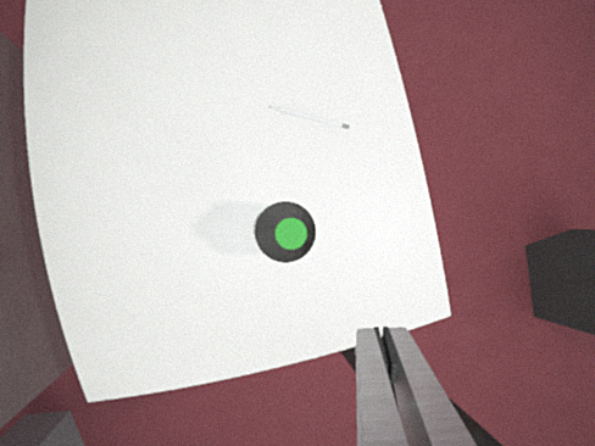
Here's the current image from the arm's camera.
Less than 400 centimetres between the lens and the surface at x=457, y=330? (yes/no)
Yes.
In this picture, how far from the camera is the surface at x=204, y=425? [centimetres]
~147.8 centimetres.
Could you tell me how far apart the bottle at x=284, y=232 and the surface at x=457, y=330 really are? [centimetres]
~149.0 centimetres.
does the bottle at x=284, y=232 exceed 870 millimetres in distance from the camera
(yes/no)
No.
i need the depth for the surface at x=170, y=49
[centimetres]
~54.0 centimetres.
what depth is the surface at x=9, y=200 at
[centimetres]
~66.4 centimetres.
